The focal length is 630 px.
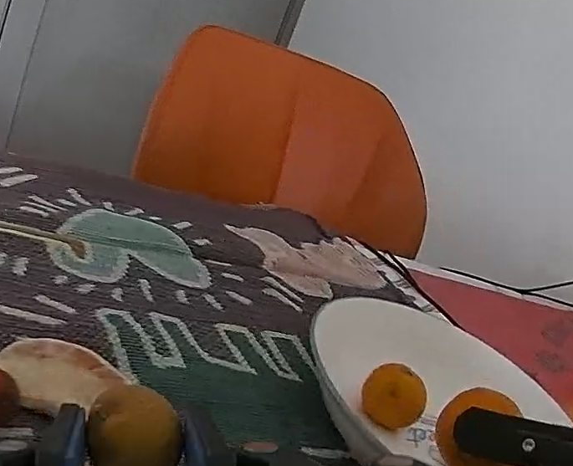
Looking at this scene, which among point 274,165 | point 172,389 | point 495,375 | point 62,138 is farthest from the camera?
point 62,138

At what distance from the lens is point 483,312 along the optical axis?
669 mm

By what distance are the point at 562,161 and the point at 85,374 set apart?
3.287ft

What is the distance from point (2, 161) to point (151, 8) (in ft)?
4.29

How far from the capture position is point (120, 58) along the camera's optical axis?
1.66 metres

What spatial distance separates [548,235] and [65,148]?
1296 millimetres

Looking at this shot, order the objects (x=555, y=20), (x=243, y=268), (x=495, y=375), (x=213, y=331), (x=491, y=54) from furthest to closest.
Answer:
(x=491, y=54)
(x=555, y=20)
(x=243, y=268)
(x=495, y=375)
(x=213, y=331)

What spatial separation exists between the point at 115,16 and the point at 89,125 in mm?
326

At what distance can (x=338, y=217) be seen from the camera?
37.20 inches

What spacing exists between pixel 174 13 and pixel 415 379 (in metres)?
1.55

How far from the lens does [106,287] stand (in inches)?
14.32

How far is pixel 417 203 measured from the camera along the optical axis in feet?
3.13

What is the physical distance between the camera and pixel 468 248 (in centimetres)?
120.1

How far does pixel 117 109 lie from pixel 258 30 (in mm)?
488

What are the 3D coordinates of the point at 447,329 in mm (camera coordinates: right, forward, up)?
(119, 438, -67)

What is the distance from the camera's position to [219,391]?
0.31 metres

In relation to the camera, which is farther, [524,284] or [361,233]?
[524,284]

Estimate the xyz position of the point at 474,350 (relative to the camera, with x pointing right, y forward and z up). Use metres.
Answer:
(0.139, 0.432, -0.081)

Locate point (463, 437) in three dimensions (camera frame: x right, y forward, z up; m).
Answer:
(0.068, 0.216, -0.073)

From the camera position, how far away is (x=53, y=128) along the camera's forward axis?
1650mm

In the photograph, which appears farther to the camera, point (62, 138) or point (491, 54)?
point (62, 138)

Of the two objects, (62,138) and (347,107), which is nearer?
(347,107)

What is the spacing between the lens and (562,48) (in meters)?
1.06
